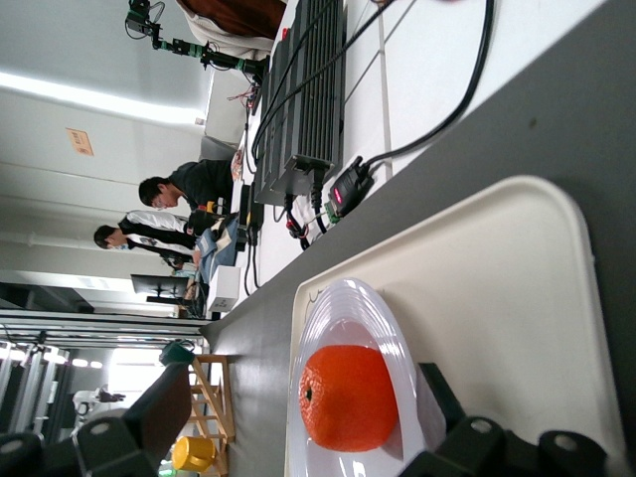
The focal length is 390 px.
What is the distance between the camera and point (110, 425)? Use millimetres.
109

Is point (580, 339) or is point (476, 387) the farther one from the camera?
point (476, 387)

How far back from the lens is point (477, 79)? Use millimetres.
252

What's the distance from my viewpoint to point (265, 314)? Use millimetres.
692

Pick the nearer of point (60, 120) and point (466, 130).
point (466, 130)

